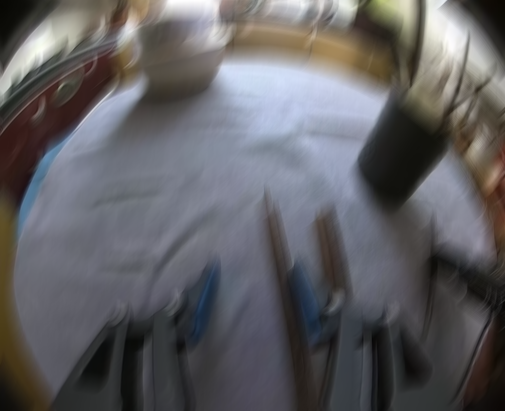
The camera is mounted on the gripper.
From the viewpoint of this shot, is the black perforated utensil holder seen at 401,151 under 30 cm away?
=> yes
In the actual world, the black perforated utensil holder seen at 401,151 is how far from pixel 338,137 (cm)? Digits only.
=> 10.8
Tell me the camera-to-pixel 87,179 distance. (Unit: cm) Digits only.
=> 16.1
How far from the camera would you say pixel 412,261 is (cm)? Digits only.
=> 13.5
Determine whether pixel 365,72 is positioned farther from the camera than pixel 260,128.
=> yes
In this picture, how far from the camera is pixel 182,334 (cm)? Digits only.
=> 6.1
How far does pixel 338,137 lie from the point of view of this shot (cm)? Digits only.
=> 21.6
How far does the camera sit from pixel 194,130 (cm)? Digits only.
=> 20.3
